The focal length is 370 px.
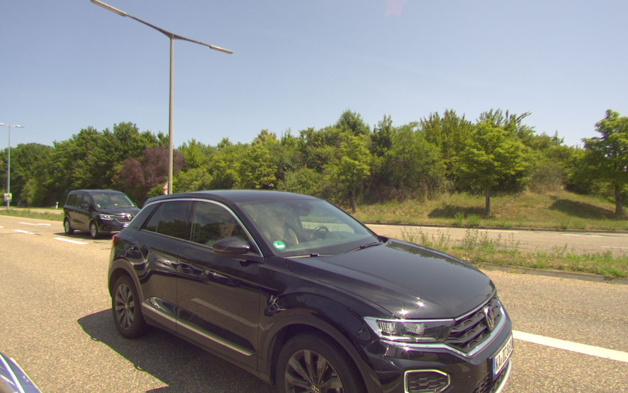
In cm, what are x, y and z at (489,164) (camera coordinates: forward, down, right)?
(2433, -202, 1144)

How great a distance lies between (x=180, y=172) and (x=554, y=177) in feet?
134

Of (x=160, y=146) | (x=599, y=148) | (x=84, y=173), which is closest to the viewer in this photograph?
(x=599, y=148)

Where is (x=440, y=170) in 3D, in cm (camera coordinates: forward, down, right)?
(2883, -198, 978)

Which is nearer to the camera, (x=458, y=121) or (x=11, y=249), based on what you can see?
(x=11, y=249)

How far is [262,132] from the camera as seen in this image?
54.1 metres

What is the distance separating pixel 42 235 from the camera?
14810 mm

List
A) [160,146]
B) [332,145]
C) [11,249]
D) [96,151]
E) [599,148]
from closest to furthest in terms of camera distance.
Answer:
[11,249], [599,148], [332,145], [160,146], [96,151]

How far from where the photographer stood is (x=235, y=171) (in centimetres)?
3357

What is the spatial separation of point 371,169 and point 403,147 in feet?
13.1

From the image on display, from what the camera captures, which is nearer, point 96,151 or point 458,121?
point 458,121

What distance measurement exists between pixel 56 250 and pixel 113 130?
53.2 metres

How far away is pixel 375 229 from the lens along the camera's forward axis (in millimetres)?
3595

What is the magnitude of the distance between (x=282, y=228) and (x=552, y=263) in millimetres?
5709

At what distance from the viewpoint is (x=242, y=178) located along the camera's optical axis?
1334 inches

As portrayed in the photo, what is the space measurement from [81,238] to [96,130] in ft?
187

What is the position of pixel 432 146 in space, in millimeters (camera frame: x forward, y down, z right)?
(28589, -3795, 9114)

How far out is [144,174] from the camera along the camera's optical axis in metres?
47.2

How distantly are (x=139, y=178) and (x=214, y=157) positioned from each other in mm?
9853

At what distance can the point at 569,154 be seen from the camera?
107 ft

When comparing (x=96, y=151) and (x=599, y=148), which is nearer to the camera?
(x=599, y=148)

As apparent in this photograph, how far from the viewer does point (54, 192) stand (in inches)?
2846

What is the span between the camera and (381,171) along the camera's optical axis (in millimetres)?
30216
